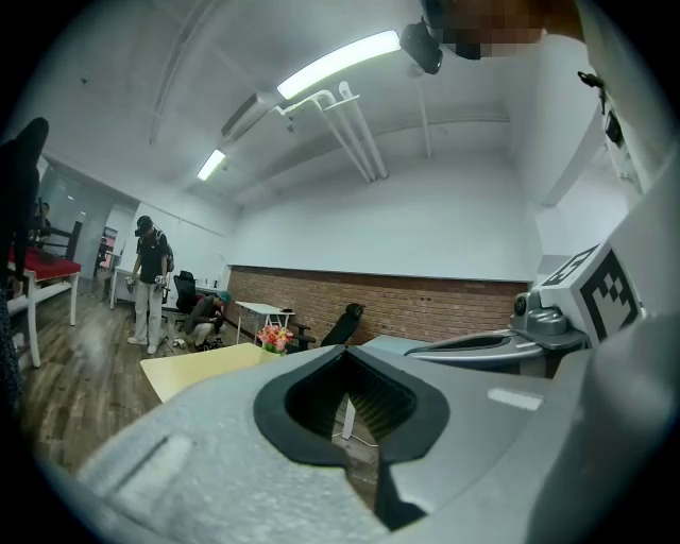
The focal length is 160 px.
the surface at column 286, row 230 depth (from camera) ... 9.0 ft
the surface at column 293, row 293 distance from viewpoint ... 8.1 ft
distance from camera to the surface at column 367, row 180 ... 6.8 ft
